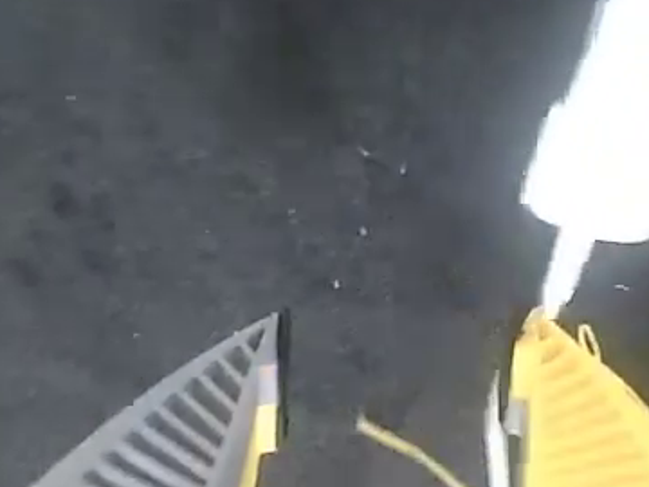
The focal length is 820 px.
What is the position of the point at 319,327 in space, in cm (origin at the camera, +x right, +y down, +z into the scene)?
(-0.1, 1.7, 17.1)

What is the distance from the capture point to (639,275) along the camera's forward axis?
0.163 m

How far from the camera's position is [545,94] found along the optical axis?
5.59 inches

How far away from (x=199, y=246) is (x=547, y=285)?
0.070 m

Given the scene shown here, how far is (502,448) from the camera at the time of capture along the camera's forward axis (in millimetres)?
189

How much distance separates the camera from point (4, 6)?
13.5 centimetres

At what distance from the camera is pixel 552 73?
0.140m

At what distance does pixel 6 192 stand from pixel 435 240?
80mm

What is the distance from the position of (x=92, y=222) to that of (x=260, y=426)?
0.205 feet

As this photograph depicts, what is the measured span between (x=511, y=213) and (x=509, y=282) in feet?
0.054

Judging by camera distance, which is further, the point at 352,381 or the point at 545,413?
the point at 352,381

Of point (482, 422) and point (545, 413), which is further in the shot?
point (482, 422)

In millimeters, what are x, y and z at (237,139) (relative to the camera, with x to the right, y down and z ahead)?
(-16, -19, 148)

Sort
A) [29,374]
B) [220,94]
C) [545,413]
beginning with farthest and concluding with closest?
[29,374] → [220,94] → [545,413]

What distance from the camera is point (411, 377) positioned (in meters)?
0.178

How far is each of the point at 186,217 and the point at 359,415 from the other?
2.43 inches

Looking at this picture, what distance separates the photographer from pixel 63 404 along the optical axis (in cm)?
18.3

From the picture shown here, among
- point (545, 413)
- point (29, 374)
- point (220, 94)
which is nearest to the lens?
point (545, 413)

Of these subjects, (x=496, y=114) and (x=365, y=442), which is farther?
(x=365, y=442)

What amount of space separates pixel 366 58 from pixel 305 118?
1.5cm

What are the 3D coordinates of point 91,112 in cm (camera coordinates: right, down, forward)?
(-4.1, -2.3, 14.5)

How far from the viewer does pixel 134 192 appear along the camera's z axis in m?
0.154

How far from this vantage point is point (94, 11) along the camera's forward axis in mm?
136
